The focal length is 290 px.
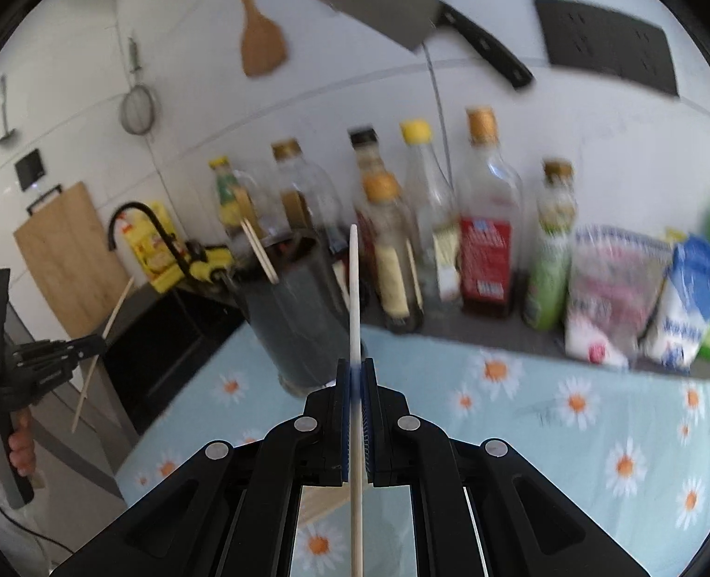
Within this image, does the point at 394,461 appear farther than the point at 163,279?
No

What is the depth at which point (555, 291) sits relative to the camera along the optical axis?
0.889ft

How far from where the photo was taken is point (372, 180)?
26.8 cm

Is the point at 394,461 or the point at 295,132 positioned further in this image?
the point at 295,132

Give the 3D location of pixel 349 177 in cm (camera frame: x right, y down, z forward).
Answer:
(-0.8, -16.2, 39.6)

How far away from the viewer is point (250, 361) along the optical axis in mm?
389

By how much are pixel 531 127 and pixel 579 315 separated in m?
0.21

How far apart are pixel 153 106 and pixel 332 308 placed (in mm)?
686

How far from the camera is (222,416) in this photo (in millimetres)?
316

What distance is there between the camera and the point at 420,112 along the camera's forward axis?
287mm

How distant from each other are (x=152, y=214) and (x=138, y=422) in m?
0.48

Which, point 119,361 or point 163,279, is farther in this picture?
point 163,279

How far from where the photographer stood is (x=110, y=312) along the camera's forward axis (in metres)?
0.58

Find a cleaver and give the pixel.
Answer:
(423, 30)

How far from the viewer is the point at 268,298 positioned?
9.33 inches

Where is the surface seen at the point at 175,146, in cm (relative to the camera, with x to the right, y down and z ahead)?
(-44.5, -36.1, 54.6)

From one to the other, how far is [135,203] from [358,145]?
55.1 cm

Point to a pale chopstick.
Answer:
(354, 291)

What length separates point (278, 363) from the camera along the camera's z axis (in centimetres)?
30.3
